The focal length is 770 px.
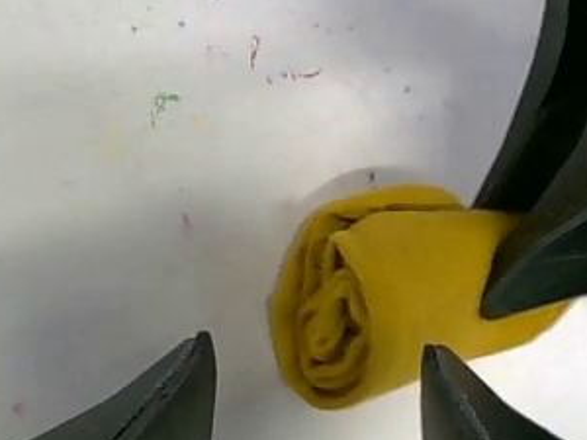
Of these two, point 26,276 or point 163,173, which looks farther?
point 163,173

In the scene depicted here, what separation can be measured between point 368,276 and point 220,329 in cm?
4.3

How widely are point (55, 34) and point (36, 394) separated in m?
0.080

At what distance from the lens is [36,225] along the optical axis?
172 millimetres

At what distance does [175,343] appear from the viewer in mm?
189

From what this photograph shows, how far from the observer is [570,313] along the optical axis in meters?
0.281

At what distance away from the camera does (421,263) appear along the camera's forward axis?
0.190m

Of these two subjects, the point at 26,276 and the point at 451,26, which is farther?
the point at 451,26

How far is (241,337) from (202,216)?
0.033m

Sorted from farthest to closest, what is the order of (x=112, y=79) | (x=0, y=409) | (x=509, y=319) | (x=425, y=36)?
(x=425, y=36) > (x=509, y=319) > (x=112, y=79) > (x=0, y=409)

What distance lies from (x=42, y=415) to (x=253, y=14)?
114mm

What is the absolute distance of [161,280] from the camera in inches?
7.42

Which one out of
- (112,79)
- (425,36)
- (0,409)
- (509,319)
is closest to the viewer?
(0,409)

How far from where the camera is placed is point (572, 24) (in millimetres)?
162

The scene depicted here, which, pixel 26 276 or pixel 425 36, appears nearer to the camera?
pixel 26 276

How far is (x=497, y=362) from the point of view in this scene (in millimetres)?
256

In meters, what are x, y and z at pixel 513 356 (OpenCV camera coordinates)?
(0.077, 0.048, 0.261)

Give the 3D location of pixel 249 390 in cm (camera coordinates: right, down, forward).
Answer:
(-1.1, 4.5, 20.0)

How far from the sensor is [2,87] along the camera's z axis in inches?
6.72

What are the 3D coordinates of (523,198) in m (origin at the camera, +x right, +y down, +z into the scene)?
(0.063, -0.006, 0.205)

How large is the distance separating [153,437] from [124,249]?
3.43 inches

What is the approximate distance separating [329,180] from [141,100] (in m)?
0.059

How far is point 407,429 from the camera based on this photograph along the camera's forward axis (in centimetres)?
23.1
